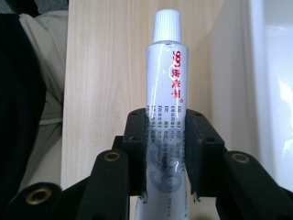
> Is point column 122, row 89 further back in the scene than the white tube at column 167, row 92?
Yes
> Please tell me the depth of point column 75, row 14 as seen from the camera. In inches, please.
~10.2 in
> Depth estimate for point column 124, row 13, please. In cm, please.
~25.9 cm
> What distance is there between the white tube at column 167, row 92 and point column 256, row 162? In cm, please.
~4.9 cm
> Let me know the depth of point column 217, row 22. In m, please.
~0.230 m
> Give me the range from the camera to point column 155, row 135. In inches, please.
~3.8 in
